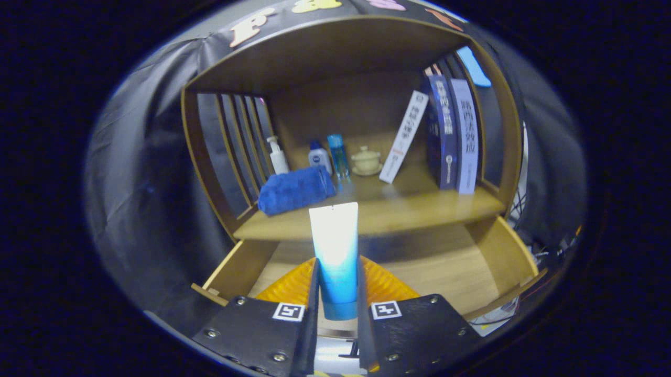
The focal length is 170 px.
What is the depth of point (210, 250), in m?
0.554
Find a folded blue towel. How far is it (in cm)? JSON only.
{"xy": [296, 189], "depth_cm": 34.6}
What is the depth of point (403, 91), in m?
0.409
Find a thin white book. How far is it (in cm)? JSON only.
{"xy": [403, 137], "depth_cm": 32.9}
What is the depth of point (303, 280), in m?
0.102
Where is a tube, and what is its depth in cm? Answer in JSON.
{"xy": [335, 251], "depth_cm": 12.9}
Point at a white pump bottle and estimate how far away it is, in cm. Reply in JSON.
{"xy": [277, 156], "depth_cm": 47.3}
